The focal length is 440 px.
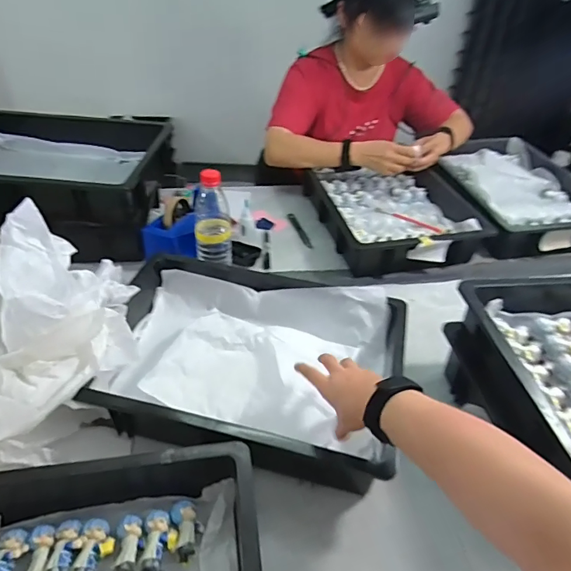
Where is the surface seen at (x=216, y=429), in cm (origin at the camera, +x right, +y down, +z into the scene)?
(-8.2, 17.2, 53.0)

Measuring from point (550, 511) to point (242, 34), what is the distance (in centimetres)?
228.1

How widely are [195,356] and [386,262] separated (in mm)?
431

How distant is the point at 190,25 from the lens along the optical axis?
2098 mm

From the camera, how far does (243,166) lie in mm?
2260

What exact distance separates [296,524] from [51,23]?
7.640ft

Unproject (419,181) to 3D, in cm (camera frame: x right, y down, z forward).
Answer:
(33.9, -26.4, 112.1)

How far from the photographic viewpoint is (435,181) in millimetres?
1078

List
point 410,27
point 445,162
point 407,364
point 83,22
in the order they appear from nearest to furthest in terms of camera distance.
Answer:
1. point 407,364
2. point 410,27
3. point 445,162
4. point 83,22

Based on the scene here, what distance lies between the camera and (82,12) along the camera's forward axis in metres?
2.009

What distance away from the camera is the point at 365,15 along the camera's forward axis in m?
1.048

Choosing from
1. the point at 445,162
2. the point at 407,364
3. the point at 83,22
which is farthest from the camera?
the point at 83,22

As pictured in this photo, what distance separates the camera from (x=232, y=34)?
210.1 centimetres

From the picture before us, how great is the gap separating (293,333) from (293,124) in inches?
24.08

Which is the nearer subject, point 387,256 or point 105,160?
point 387,256

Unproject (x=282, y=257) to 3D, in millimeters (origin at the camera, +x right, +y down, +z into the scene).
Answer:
(-7, -58, 928)

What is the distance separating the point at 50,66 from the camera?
204.8 cm

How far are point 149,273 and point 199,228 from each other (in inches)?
4.95

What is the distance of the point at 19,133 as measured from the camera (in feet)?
3.428

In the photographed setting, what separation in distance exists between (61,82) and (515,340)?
89.27 inches

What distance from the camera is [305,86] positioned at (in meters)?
1.128

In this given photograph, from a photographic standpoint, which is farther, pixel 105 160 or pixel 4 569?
pixel 105 160

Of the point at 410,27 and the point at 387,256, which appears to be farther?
the point at 410,27
